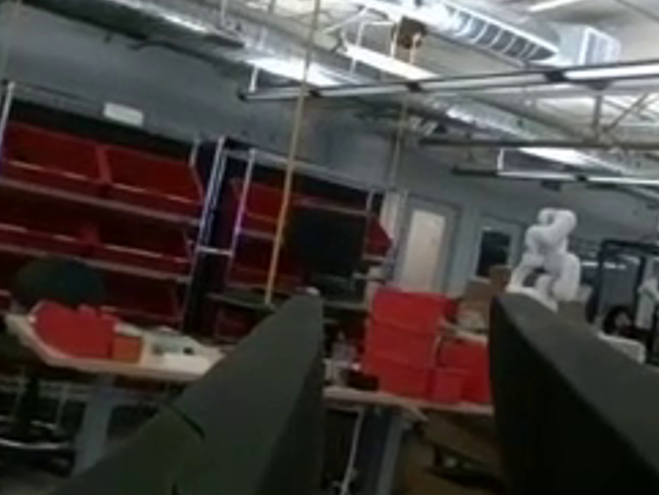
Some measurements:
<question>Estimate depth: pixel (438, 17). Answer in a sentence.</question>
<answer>As far as I can tell, pixel (438, 17) is 461 centimeters from the camera.</answer>
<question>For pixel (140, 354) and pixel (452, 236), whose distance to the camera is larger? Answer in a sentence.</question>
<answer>As for pixel (140, 354) and pixel (452, 236), the farther away is pixel (452, 236).</answer>
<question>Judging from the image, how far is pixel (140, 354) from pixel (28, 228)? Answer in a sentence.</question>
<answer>The segment joining pixel (140, 354) and pixel (28, 228) has a length of 173 centimeters.</answer>
